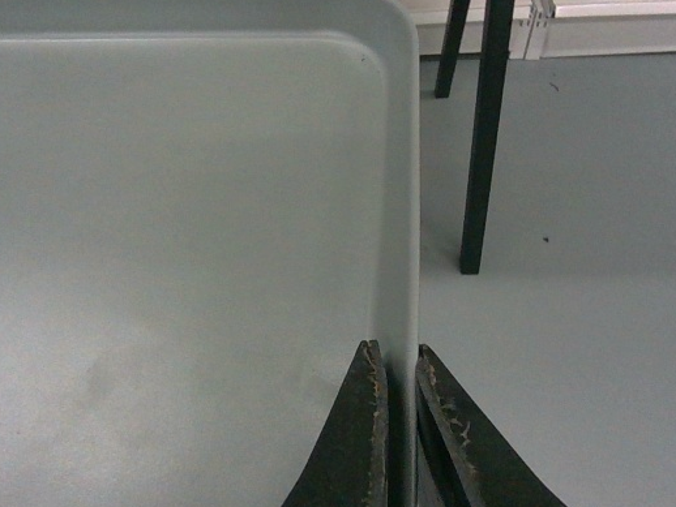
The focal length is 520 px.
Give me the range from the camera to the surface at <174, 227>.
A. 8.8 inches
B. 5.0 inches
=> B. 5.0 inches
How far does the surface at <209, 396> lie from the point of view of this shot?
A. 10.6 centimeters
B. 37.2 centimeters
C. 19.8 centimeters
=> A. 10.6 centimeters
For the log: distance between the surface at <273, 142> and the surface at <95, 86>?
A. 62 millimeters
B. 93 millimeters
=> A. 62 millimeters
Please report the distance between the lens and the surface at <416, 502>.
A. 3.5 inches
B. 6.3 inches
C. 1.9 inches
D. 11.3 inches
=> A. 3.5 inches
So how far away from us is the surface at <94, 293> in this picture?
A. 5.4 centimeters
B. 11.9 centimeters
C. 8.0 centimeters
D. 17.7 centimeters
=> B. 11.9 centimeters
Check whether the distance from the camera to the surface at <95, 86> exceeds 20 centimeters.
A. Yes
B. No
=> B. No
